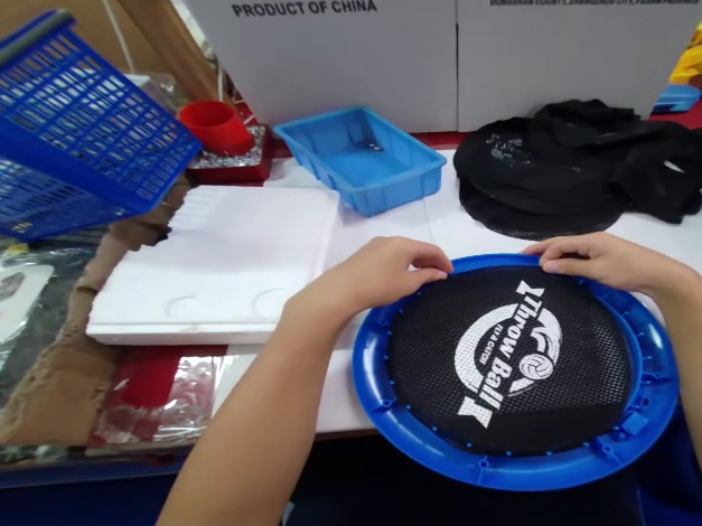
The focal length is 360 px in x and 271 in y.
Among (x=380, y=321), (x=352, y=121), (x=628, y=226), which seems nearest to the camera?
(x=380, y=321)

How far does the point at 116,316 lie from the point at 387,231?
0.913 ft

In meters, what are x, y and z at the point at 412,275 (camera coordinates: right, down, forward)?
(0.055, 0.013, 0.330)

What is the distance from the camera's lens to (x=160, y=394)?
1.240 feet

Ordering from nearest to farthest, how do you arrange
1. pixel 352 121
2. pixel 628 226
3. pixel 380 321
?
pixel 380 321
pixel 628 226
pixel 352 121

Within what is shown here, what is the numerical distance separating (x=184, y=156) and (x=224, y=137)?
14.7cm

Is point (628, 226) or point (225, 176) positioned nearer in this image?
point (628, 226)

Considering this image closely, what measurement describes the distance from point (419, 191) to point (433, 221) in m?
0.055

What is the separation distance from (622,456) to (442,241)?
341 mm

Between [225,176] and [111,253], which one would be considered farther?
[225,176]

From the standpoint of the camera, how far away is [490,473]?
22.7cm

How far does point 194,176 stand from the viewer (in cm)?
59.2

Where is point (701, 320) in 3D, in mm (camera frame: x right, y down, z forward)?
(289, 57, 227)

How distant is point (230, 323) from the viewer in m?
0.366

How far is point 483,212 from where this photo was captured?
0.444m

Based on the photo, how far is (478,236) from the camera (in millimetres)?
429

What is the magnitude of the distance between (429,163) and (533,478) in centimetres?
45.0

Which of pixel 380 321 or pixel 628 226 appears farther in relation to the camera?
pixel 628 226

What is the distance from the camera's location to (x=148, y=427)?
35.7cm

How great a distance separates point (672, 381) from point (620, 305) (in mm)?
106

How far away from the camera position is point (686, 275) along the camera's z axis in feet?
0.817

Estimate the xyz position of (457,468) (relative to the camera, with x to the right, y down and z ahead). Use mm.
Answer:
(75, 207, 237)

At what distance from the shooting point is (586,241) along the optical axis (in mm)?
313
